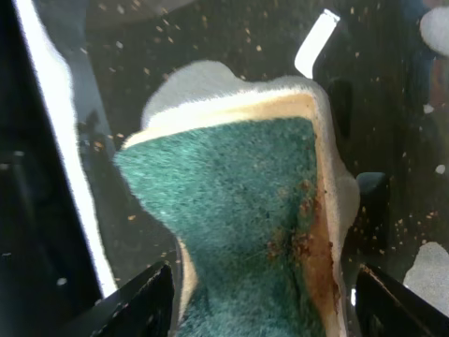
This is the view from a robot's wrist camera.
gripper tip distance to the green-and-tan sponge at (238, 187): 1.4 inches
